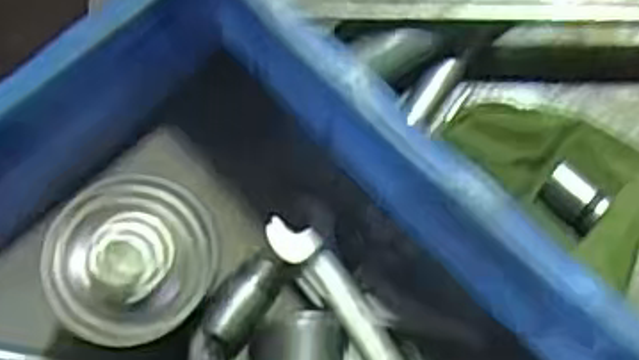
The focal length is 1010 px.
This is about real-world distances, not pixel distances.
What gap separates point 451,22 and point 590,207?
0.134 m

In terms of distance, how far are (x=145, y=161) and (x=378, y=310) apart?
149 mm

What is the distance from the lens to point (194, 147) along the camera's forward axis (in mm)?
563

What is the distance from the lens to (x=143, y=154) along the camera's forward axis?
560 mm

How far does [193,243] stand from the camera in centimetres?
41.0

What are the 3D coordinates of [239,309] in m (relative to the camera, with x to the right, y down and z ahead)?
(-0.041, 0.067, 0.534)

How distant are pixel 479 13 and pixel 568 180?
10.9cm

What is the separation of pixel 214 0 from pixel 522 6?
0.178m

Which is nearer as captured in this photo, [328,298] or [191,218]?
[191,218]

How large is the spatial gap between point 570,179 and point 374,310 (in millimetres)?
139

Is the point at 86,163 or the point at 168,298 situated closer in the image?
the point at 168,298

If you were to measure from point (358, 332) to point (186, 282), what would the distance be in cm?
15.5

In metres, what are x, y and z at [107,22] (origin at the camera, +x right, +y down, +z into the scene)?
(-0.091, -0.069, 0.456)

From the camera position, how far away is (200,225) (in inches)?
16.24

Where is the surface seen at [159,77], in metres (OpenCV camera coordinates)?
(-0.080, -0.052, 0.531)

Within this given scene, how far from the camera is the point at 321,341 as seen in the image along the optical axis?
0.527 m

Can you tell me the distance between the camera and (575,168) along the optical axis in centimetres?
60.1

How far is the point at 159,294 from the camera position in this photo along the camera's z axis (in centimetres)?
40.4

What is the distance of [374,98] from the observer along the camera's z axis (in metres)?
0.454

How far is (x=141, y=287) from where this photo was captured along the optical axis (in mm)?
390
